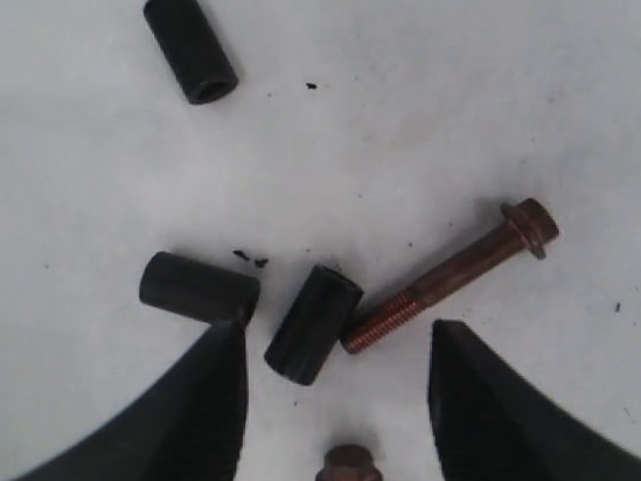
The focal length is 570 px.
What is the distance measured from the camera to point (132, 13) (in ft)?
0.60

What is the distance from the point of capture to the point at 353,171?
0.18 metres

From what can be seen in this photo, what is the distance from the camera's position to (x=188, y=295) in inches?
6.65

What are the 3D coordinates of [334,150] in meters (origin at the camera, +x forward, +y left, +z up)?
(0.177, -0.004, 0.028)

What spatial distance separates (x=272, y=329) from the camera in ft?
0.59

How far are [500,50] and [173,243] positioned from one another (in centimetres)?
11.7

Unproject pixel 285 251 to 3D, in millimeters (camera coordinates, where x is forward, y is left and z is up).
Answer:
(179, 11, -3)

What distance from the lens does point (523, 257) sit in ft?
0.57

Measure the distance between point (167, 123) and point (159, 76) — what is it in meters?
0.01

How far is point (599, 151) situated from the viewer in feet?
0.56

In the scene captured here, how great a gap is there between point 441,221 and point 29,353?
0.442 ft

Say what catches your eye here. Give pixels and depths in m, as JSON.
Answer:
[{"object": "copper bolt", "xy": [454, 276], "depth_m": 0.171}, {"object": "black sleeve", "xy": [311, 323], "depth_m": 0.171}]

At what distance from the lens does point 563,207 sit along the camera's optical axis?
17.1 centimetres

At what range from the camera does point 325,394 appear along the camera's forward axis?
0.586ft

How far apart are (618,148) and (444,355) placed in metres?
0.10
